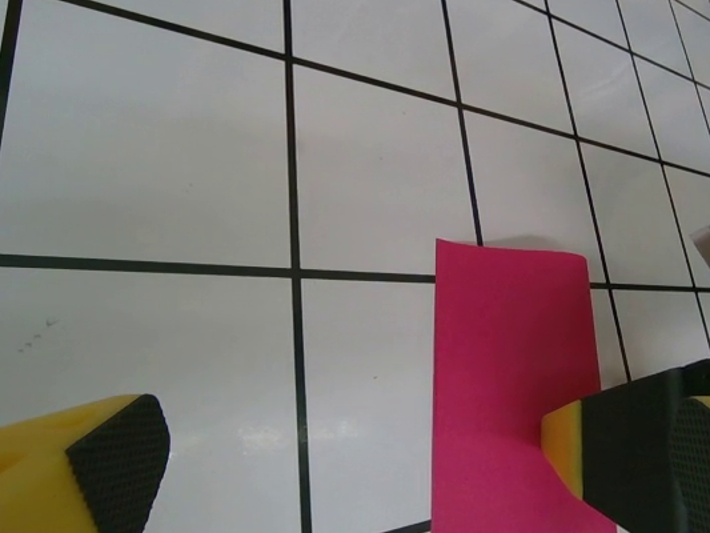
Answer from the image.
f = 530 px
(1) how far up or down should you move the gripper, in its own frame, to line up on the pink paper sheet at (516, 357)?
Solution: down 9.9 cm
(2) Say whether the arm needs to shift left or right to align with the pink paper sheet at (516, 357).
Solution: right
